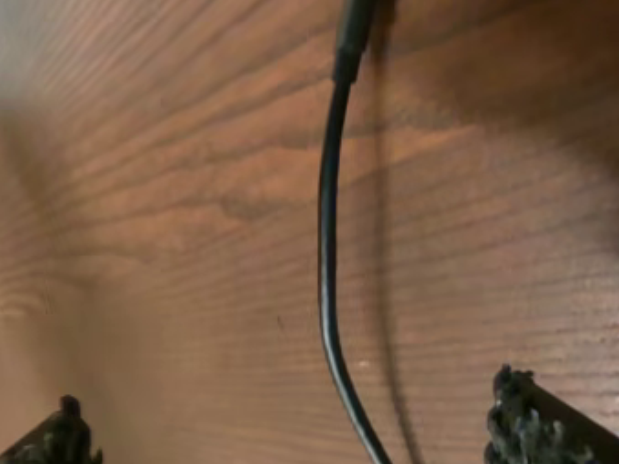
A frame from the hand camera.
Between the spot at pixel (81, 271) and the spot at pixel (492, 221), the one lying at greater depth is the spot at pixel (81, 271).
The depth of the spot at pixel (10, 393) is 54 cm.
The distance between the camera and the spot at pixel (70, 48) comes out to 29 cm.
